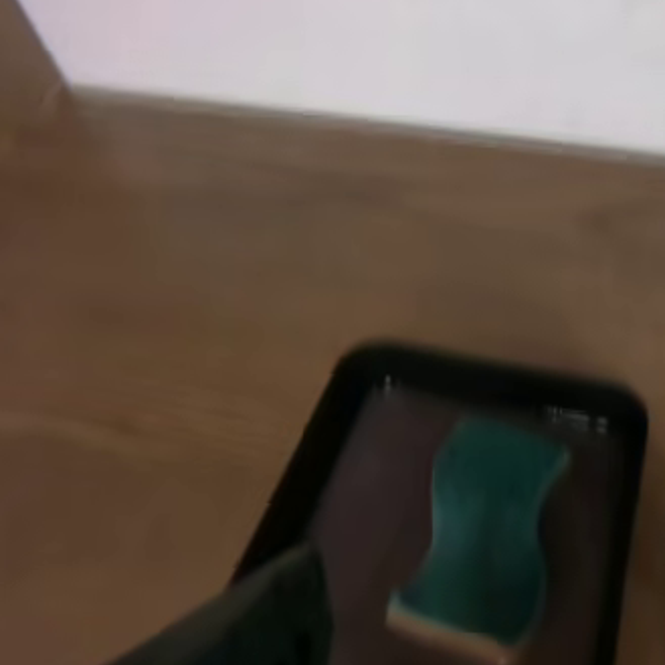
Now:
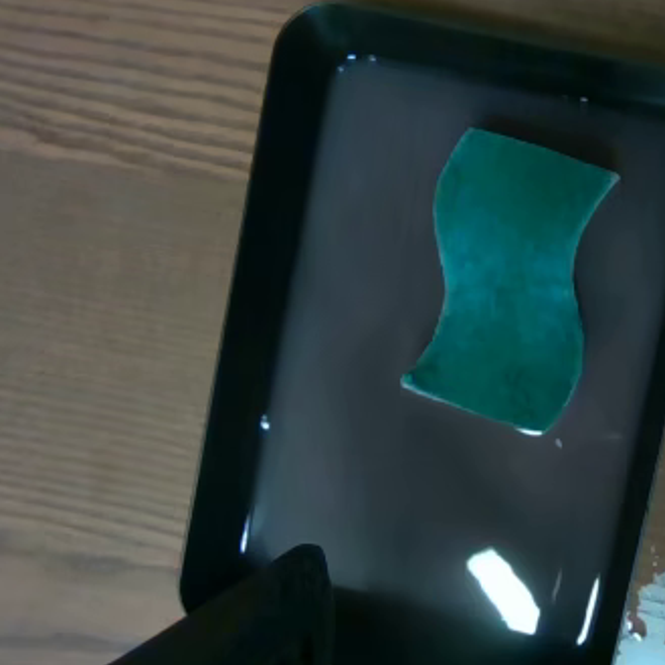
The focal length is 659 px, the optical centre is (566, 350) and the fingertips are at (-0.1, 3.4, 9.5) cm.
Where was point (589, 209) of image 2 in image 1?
[549, 474]
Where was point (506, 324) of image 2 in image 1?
[483, 554]
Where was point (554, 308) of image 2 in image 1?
[523, 544]
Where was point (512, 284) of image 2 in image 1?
[490, 524]
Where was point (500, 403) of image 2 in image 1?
[475, 617]
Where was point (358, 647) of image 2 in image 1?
out of view
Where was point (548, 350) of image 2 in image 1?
[517, 575]
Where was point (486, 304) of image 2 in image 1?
[468, 537]
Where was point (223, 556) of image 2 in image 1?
out of view
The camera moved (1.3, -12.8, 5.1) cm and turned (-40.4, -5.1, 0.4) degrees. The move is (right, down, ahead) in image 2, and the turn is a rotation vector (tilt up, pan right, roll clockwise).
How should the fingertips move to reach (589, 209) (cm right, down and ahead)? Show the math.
In image 1: (549, 474)
Lens distortion: small
Without the rotation = (549, 474) rotated by (40.4, 5.1, -0.4) degrees = (611, -27)
Parallax in y = -27 - 209 = -236 px
Pixels from centre = -27 - 350 = -377 px
Depth = (focal length * move down - pixels from centre * move ahead) / parallax = (659 * (-12.8) - (-377) * 5.1) / (-236) = (-8435.2 - (-1922.7)) / (-236) = -6512.5 / (-236) = 27.6 cm
Right of the camera = (x - centre x) * depth / focal length = (589 - 566) * 27.6 / 659 = 1.0 cm
Down from the camera = (y - centre y) * depth / focal length = (209 - 350) * 27.6 / 659 = -5.9 cm
Offset = (right, down, depth) - fingertips = (1.0, -5.9, 27.6) - (-0.1, 3.4, 9.5) = (1.1, -9.3, 18.1) cm
Between the fingers? no
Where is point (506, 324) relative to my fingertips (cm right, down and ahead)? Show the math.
In image 1: (483, 554)
Lens distortion: small
Without the rotation = (483, 554) rotated by (40.4, 5.1, -0.4) degrees = (542, 68)
Parallax in y = 68 - 324 = -256 px
Pixels from centre = 68 - 350 = -282 px
Depth = (focal length * move down - pixels from centre * move ahead) / parallax = (659 * (-12.8) - (-282) * 5.1) / (-256) = (-8435.2 - (-1438.2)) / (-256) = -6997 / (-256) = 27.3 cm
Right of the camera = (x - centre x) * depth / focal length = (506 - 566) * 27.3 / 659 = -2.5 cm
Down from the camera = (y - centre y) * depth / focal length = (324 - 350) * 27.3 / 659 = -1.1 cm
Offset = (right, down, depth) - fingertips = (-2.5, -1.1, 27.3) - (-0.1, 3.4, 9.5) = (-2.4, -4.5, 17.8) cm
Between the fingers? no
